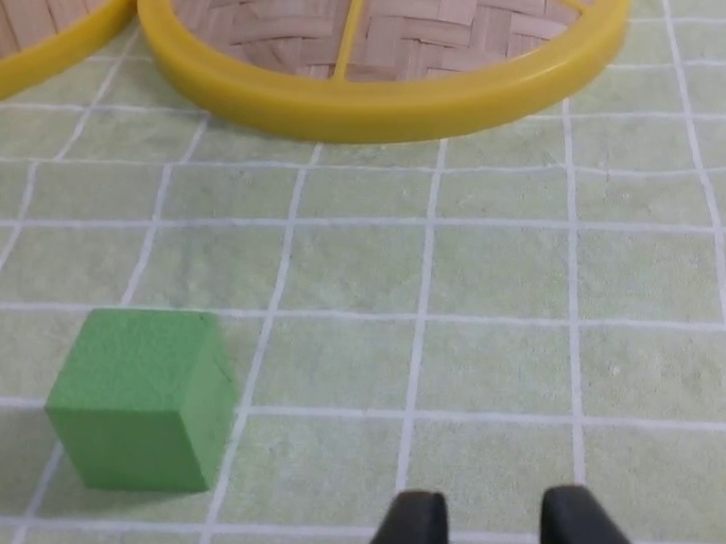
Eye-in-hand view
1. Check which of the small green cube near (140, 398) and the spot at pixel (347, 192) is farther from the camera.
The spot at pixel (347, 192)
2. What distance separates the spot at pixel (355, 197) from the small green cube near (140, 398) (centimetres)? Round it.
12 cm
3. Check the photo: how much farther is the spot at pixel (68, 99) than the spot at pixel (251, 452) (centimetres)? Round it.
15 cm
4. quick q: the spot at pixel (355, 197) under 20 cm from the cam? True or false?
False
